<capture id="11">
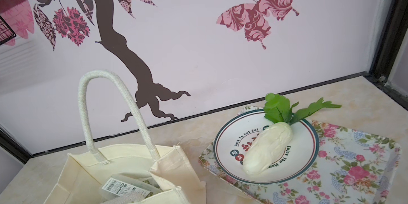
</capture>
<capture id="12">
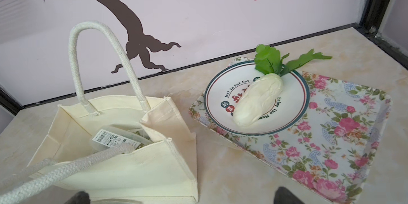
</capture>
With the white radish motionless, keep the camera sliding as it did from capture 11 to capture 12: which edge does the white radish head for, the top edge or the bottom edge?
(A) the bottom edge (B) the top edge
B
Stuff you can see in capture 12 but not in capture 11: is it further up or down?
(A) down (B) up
A
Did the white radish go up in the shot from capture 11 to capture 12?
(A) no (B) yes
B
